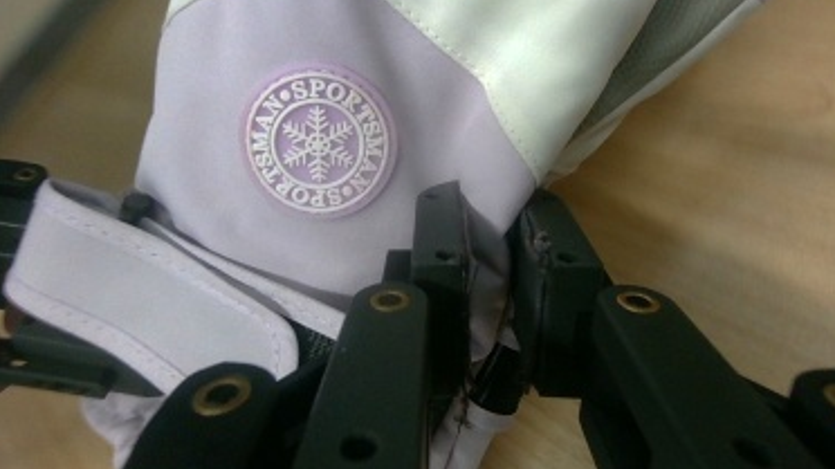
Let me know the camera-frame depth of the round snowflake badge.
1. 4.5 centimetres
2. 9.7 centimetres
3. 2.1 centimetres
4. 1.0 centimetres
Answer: 2. 9.7 centimetres
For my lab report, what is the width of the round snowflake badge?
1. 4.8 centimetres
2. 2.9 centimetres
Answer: 2. 2.9 centimetres
